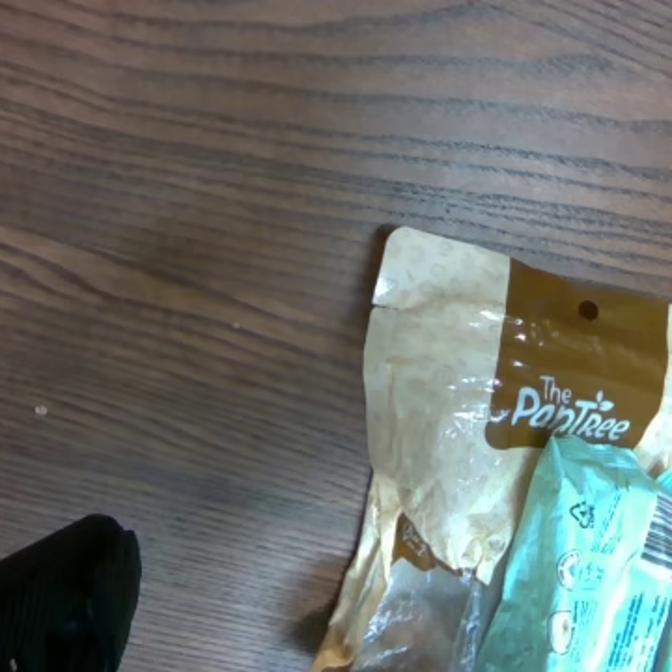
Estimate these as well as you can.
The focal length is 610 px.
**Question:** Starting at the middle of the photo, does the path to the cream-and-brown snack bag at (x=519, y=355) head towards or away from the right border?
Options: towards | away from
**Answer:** towards

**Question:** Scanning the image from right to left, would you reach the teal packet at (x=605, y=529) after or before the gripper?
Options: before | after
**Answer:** before

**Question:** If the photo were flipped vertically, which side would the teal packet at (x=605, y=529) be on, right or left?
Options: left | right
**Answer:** right

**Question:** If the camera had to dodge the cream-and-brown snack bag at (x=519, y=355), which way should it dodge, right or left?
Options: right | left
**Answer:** left

